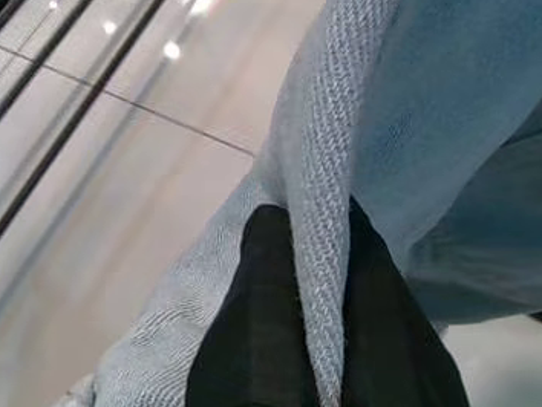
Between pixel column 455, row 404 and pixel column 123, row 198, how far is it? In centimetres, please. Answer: Estimated: 88 cm.
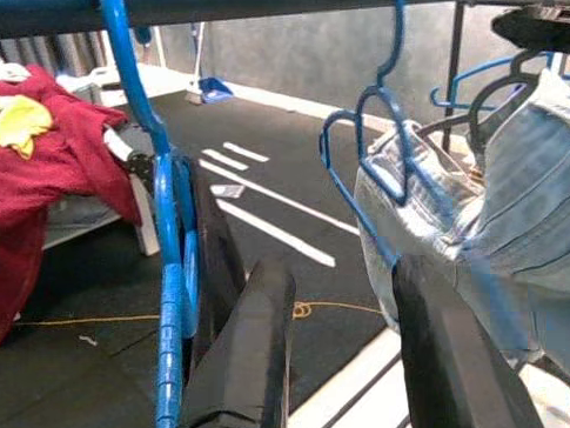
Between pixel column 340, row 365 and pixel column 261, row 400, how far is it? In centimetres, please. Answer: Estimated: 108 cm.
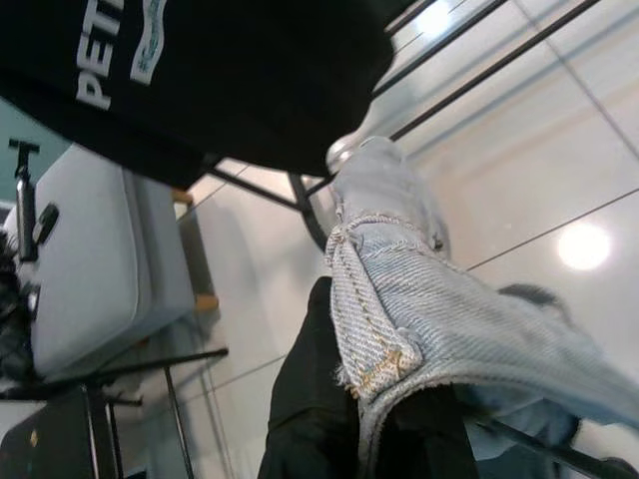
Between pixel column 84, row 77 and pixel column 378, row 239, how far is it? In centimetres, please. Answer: Estimated: 43 cm.
